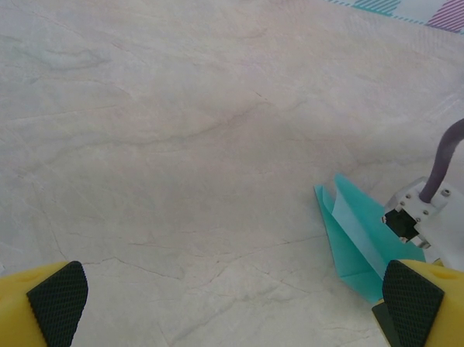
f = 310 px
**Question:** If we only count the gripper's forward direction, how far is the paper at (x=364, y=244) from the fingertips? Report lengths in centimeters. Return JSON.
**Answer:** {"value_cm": 18.4}

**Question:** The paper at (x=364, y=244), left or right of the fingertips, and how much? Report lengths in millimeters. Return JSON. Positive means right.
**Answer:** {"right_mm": 142}

